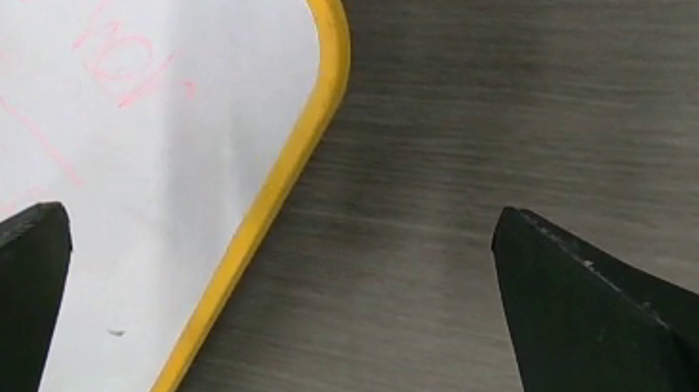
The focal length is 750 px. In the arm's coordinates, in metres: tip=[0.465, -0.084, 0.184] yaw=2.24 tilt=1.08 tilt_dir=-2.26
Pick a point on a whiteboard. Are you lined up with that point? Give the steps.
Whiteboard: pixel (12, 8)
Going straight down, the gripper lands at: (443, 239)
Offset right in the picture ≈ -0.120 m
Offset up in the picture ≈ 0.076 m
Picture right, in the arm's axes = (cos(yaw), sin(yaw)) = (cos(2.24), sin(2.24)) = (-0.620, 0.784)
Picture up, in the arm's axes = (-sin(yaw), cos(yaw)) = (-0.784, -0.620)
Move = offset right × picture right + offset up × picture up = -0.120 × (-0.620, 0.784) + 0.076 × (-0.784, -0.620) = (0.015, -0.141) m
New position = tip + move = (0.465, -0.084) + (0.015, -0.141) = (0.480, -0.225) m
Length of the move = √(0.015² + (-0.141)²) = 0.142 m
Lined up (within 0.02 m)? 0.142 ≥ 0.02, so no
